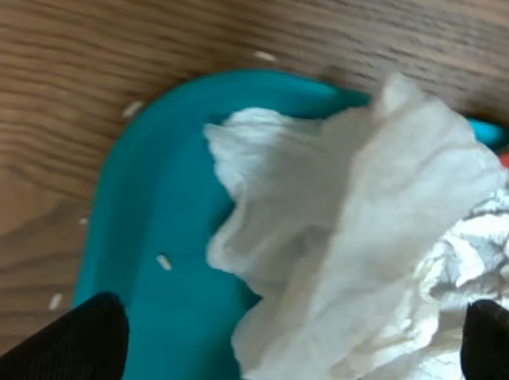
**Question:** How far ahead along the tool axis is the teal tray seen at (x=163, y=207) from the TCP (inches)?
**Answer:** The fingertips would come level with the teal tray seen at (x=163, y=207) after a forward move of 3 in.

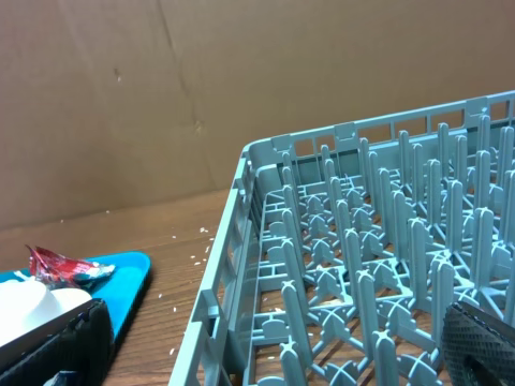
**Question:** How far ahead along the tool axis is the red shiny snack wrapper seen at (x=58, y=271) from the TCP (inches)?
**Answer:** The fingertips would come level with the red shiny snack wrapper seen at (x=58, y=271) after a forward move of 11 in.

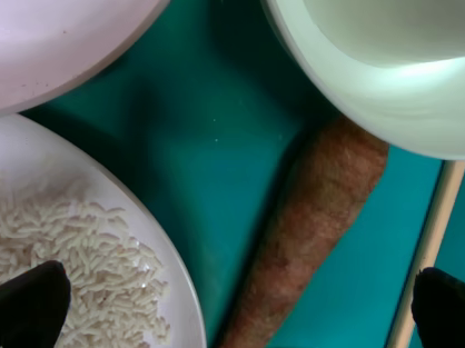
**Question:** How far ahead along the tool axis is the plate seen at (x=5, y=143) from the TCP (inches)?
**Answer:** The fingertips would come level with the plate seen at (x=5, y=143) after a forward move of 1 in.

